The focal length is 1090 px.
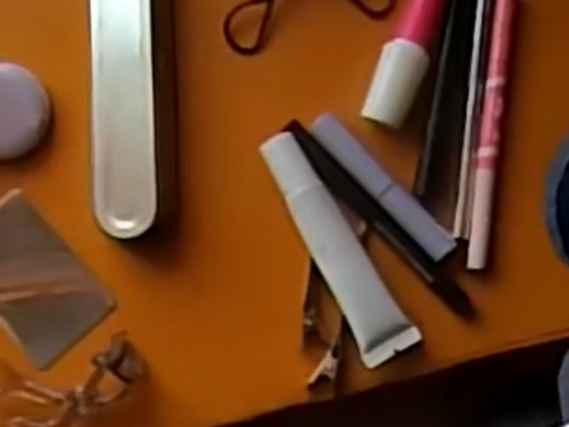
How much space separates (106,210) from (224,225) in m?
0.057

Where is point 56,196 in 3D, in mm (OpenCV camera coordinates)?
(-110, -8, 530)

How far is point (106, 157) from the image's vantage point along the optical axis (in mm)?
514

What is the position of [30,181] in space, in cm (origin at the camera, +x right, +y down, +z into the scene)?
(-12.4, -1.5, 53.7)

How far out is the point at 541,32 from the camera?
523 millimetres

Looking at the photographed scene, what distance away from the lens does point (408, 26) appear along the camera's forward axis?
518 millimetres

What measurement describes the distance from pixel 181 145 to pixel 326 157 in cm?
7.2

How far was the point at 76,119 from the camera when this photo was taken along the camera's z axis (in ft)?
1.746

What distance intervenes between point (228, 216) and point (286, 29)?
95 mm

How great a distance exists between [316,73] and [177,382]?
164 mm

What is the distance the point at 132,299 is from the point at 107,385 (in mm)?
44

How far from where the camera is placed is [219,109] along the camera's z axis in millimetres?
533

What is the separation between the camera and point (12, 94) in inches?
20.95

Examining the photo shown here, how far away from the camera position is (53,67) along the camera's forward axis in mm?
543

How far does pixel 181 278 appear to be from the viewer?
531 mm

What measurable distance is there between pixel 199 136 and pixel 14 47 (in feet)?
0.343

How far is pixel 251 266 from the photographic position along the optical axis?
52.9 centimetres

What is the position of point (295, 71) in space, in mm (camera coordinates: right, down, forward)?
(5, -69, 532)
